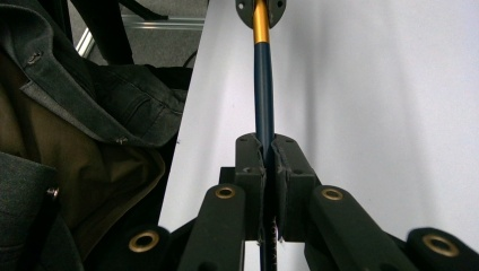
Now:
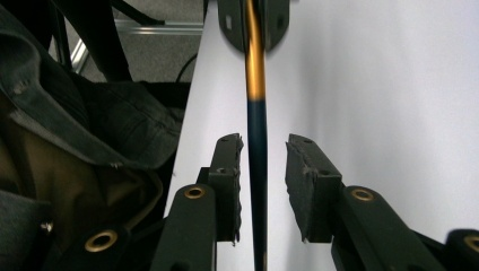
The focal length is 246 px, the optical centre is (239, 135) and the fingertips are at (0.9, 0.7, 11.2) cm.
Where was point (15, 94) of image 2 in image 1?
[28, 64]
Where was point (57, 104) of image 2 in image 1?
[68, 75]
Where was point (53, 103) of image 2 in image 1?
[65, 73]
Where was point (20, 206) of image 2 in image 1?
[27, 168]
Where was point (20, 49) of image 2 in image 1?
[34, 24]
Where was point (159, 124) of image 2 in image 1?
[163, 105]
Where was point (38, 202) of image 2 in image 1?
[45, 167]
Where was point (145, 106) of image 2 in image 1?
[148, 87]
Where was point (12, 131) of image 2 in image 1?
[21, 103]
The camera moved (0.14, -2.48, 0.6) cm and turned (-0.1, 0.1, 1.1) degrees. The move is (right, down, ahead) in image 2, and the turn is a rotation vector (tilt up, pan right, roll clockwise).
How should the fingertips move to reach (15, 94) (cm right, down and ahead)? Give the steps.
Match in image 1: (28, 64)
Lens distortion: small
Corrected for the turn = (28, 64) rotated by (0.1, -0.1, -1.1) degrees = (26, 68)
Parallax in y = 68 - 94 = -26 px
Pixels from centre = 68 - 135 = -67 px
Depth = (focal length × move down - pixels from centre × move ahead) / parallax = (246 × (-2.48) - (-67) × 0.6) / (-26) = (-610.08 - (-40.2)) / (-26) = -569.88 / (-26) = 21.9 cm
Right of the camera ≈ -20.1 cm
Down from the camera ≈ -3.7 cm
Offset = (right, down, depth) - fingertips = (-20.1, -3.7, 21.9) - (0.9, 0.7, 11.2) = (-21.0, -4.4, 10.7) cm
If I closed now, would that point be between the fingertips? no
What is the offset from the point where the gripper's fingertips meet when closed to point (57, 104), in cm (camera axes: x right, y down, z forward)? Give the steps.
Match in image 1: (68, 75)
Lens distortion: small
Corrected for the turn = (68, 75) rotated by (0.1, -0.1, -1.1) degrees = (66, 78)
Parallax in y = 78 - 104 = -26 px
Pixels from centre = 78 - 135 = -57 px
Depth = (focal length × move down - pixels from centre × move ahead) / parallax = (246 × (-2.48) - (-57) × 0.6) / (-26) = (-610.08 - (-34.2)) / (-26) = -575.88 / (-26) = 22.1 cm
Right of the camera ≈ -16.5 cm
Down from the camera ≈ -2.8 cm
Offset = (right, down, depth) - fingertips = (-16.5, -2.8, 22.1) - (0.9, 0.7, 11.2) = (-17.4, -3.5, 10.9) cm
If I closed now, would that point be between the fingertips? no
